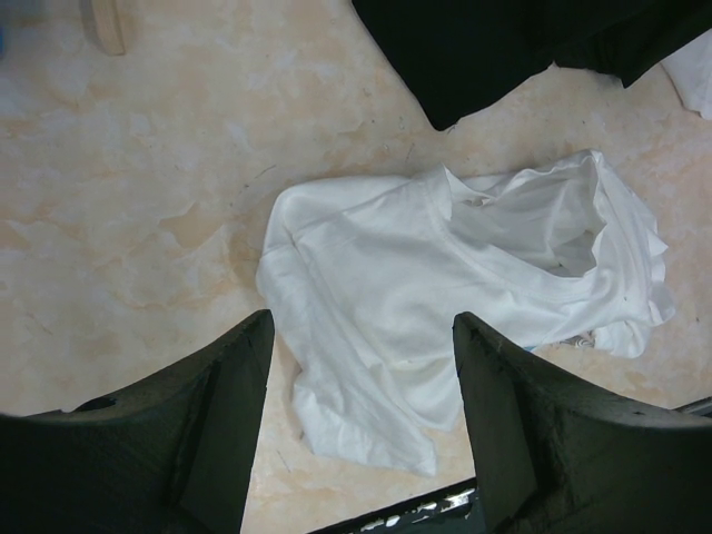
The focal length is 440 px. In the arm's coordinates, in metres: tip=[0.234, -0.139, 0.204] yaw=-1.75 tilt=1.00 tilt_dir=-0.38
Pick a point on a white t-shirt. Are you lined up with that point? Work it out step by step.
White t-shirt: pixel (550, 250)
Spot straight below the gripper: (302, 317)
Error right in the picture ≈ 0.190 m
Error up in the picture ≈ 0.050 m
Picture right, in the arm's axes = (cos(yaw), sin(yaw)) = (cos(-1.75), sin(-1.75)) = (-0.178, -0.984)
Picture up, in the arm's axes = (-sin(yaw), cos(yaw)) = (0.984, -0.178)
Move = error right · picture right + error up · picture up = 0.190 · (-0.178, -0.984) + 0.050 · (0.984, -0.178) = (0.015, -0.196) m
Goal = tip + move = (0.234, -0.139) + (0.015, -0.196) = (0.249, -0.335) m
Length of the move = √(0.015² + (-0.196)²) = 0.197 m
Lined up (within 0.02 m)? 0.197 ≥ 0.02, so no
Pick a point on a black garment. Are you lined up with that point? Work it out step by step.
Black garment: pixel (461, 52)
Spot straight below the gripper: (302, 317)
Error right in the picture ≈ 0.139 m
Error up in the picture ≈ 0.225 m
Picture right, in the arm's axes = (cos(yaw), sin(yaw)) = (cos(-1.75), sin(-1.75)) = (-0.178, -0.984)
Picture up, in the arm's axes = (-sin(yaw), cos(yaw)) = (0.984, -0.178)
Move = error right · picture right + error up · picture up = 0.139 · (-0.178, -0.984) + 0.225 · (0.984, -0.178) = (0.197, -0.177) m
Goal = tip + move = (0.234, -0.139) + (0.197, -0.177) = (0.431, -0.316) m
Length of the move = √(0.197² + (-0.177)²) = 0.265 m
Lined up (within 0.02 m)? 0.265 ≥ 0.02, so no
